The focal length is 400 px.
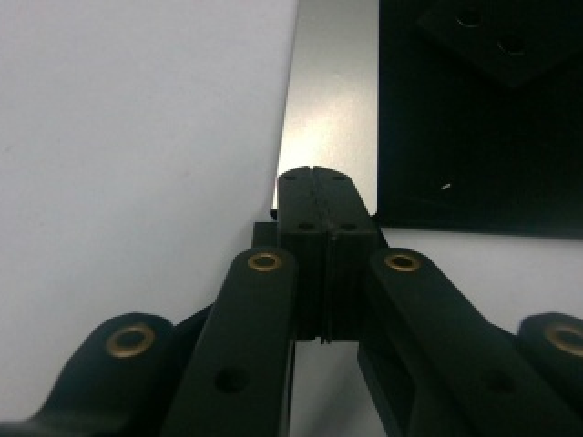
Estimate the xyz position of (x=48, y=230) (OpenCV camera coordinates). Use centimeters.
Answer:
(-7.3, 0.4, 11.6)

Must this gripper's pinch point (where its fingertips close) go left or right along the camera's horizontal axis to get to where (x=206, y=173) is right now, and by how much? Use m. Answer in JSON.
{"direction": "left", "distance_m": 0.029}

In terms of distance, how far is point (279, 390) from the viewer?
49mm

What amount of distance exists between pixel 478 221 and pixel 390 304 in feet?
0.189

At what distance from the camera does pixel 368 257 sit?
0.079 metres

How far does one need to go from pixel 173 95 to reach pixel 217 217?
2.02 inches

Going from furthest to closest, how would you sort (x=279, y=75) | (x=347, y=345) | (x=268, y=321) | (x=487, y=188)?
(x=279, y=75), (x=487, y=188), (x=347, y=345), (x=268, y=321)

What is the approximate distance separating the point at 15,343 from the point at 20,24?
5.11 inches

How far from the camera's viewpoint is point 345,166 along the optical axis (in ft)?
0.355

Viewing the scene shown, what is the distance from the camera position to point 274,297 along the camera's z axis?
0.065 m

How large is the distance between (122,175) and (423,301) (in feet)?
0.322

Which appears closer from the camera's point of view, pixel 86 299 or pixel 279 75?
pixel 86 299

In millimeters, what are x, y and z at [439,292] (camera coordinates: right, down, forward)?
(25, 12, 67)

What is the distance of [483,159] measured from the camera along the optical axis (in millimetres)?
118

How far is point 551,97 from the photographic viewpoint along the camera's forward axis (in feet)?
0.391

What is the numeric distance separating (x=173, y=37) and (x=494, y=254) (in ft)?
0.436

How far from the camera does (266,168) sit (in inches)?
4.74

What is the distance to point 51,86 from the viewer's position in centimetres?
14.2

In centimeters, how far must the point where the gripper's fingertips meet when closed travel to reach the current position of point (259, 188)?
1.7

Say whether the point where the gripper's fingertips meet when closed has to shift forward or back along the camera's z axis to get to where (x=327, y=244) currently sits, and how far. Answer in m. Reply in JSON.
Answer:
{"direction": "back", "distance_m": 0.028}

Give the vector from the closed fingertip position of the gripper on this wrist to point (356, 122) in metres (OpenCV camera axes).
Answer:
(0.016, -0.023, 0.008)

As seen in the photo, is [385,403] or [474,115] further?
[474,115]

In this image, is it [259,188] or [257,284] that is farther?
[259,188]

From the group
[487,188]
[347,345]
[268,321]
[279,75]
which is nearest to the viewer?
[268,321]

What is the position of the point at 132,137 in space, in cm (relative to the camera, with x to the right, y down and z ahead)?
(-5.2, -2.7, 12.9)

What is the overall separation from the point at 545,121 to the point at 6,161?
0.566 ft

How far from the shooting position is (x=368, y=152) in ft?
0.361
